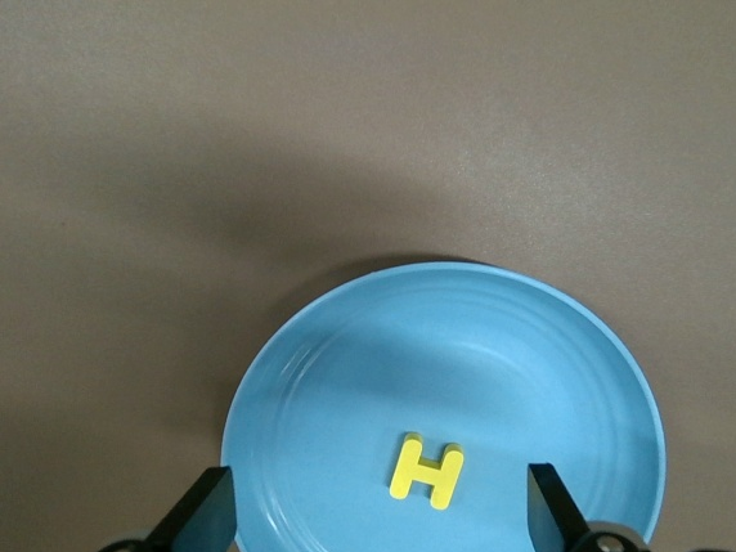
**Question:** Work out how much the end effector should move sideways and vertically to point at the blue plate at <476, 358>. (in inches)
**Answer:** 1.6 inches right, 0.8 inches up

**Question:** So how far away from us is the blue plate at <476, 358> in this picture? (in inches)
**Answer:** 9.1 inches

